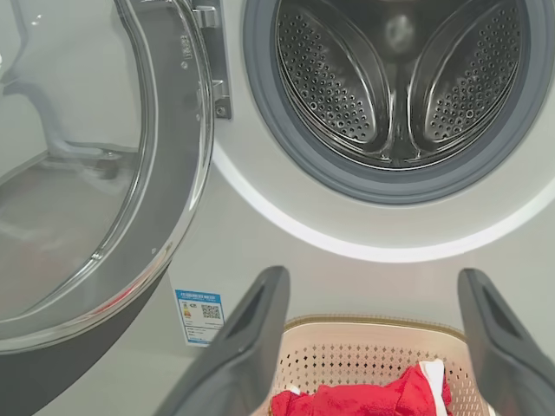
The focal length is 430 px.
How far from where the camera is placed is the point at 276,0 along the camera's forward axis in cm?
45.9

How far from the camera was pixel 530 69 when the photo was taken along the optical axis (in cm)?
41.2

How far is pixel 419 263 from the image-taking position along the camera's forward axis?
55.0 centimetres

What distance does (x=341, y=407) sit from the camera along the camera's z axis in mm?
470

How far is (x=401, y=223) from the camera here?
530 millimetres

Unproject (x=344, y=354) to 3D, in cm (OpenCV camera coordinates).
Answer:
(9.2, 20.7, 58.3)

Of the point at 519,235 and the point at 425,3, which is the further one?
the point at 425,3

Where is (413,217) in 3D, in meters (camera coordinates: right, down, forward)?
(0.171, 0.011, 0.523)

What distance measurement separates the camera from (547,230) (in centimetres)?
47.7

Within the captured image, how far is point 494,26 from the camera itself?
68.9 cm

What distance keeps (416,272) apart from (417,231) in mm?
66

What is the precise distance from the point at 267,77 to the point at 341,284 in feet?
0.933

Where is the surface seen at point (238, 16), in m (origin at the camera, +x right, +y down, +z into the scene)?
(-0.038, -0.199, 0.476)

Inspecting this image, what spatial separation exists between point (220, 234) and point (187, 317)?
16.4cm

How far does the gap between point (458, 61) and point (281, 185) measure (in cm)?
44.2

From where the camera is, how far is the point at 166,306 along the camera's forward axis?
2.232 ft

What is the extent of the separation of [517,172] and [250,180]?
0.326 meters

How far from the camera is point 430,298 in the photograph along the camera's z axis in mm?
575

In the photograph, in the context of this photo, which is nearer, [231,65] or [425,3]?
[231,65]

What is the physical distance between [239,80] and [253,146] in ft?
0.250
